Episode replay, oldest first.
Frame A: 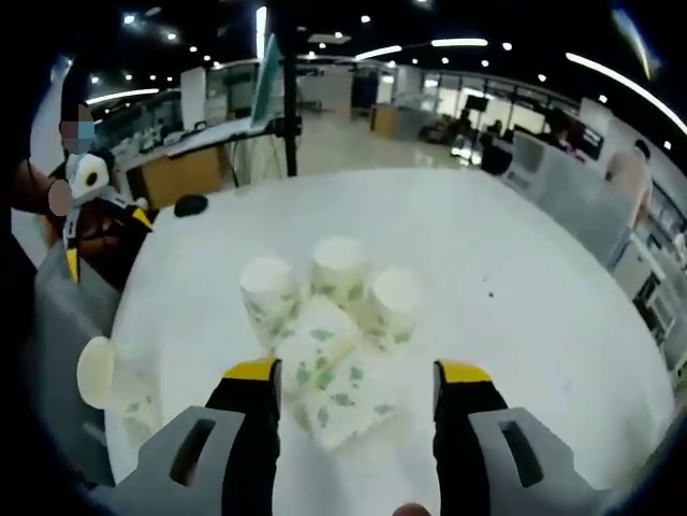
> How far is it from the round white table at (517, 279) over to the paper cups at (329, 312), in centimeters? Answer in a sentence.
Between the round white table at (517, 279) and the paper cups at (329, 312), the distance is 35.3cm.
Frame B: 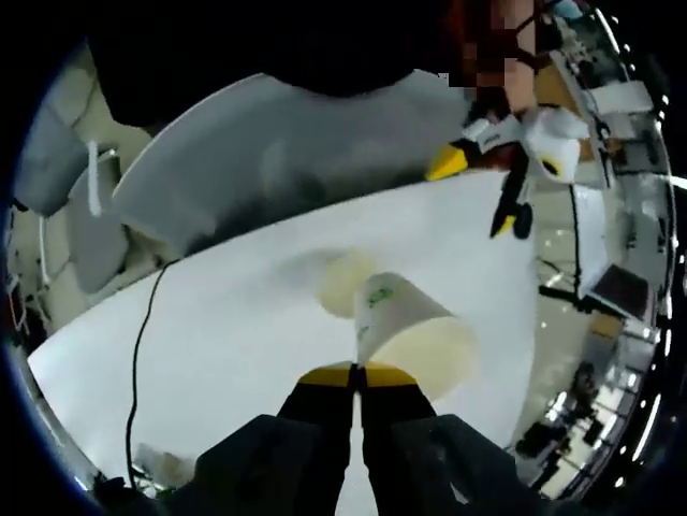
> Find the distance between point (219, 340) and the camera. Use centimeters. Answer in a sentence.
From the look of it, point (219, 340) is 29.3cm from the camera.
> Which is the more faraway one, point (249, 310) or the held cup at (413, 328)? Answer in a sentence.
Out of point (249, 310) and the held cup at (413, 328), the one further from the camera is point (249, 310).
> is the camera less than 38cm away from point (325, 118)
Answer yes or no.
Yes.
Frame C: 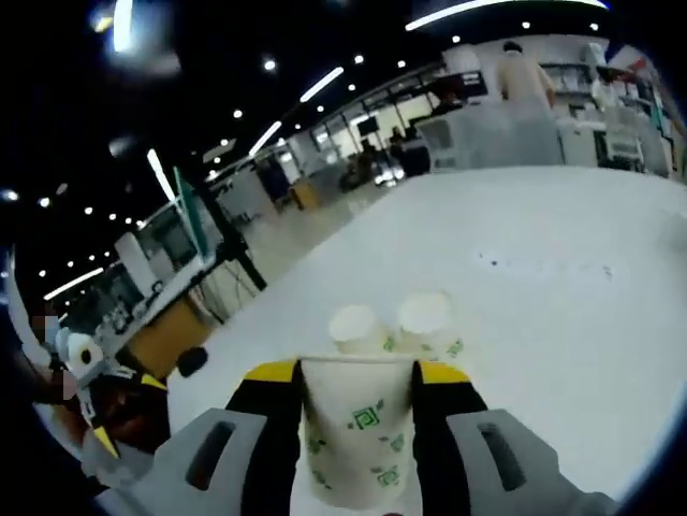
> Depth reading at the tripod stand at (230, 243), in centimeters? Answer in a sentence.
The z-distance from the camera to the tripod stand at (230, 243) is 61.1cm.
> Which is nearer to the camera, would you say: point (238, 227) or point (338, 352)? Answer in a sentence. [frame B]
Looking at point (238, 227) and point (338, 352), what sits nearer the lens is point (238, 227).
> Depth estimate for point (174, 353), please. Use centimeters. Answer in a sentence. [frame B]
The picture puts point (174, 353) at a depth of 27.1cm.
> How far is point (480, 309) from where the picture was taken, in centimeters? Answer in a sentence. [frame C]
The estimated depth of point (480, 309) from the camera is 25.6cm.
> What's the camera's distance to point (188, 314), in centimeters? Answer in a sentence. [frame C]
Measured from the camera, point (188, 314) is 143.1cm away.
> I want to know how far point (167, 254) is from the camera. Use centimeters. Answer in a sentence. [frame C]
From the look of it, point (167, 254) is 405.3cm from the camera.
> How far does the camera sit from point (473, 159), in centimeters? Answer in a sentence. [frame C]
The distance from the camera to point (473, 159) is 78.4cm.
